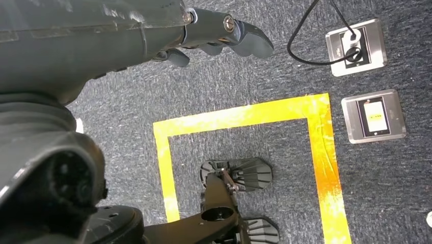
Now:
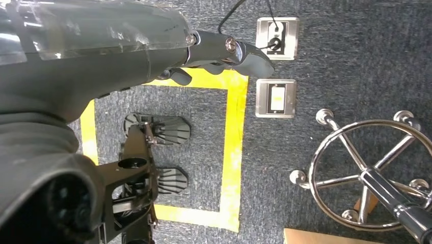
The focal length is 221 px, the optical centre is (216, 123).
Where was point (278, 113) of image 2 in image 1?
[381, 134]
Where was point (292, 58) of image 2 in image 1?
[382, 64]
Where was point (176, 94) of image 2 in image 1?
[249, 133]
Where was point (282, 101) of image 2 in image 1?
[384, 119]
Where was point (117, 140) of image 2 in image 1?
[195, 192]
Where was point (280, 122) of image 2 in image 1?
[387, 146]
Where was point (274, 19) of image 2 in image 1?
[346, 28]
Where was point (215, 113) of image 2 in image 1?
[298, 147]
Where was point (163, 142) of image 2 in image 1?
[243, 188]
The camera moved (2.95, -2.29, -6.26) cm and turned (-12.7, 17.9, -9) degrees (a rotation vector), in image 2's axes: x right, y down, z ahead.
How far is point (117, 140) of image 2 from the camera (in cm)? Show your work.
Same point in image 1: (195, 192)
Lens distortion: small
With the camera's turn undone = (195, 192) rotated by (12.7, -17.9, 9) degrees = (116, 135)
Shift in y = 135 - 140 = -5 px, too small to triangulate
Estimated depth ≈ 78.4 cm
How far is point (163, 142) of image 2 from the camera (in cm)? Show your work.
Same point in image 1: (243, 188)
Lens distortion: small
With the camera's turn undone = (243, 188) rotated by (12.7, -17.9, 9) degrees = (167, 136)
Shift in y = 136 - 142 = -6 px, too small to triangulate
Estimated depth ≈ 76.0 cm
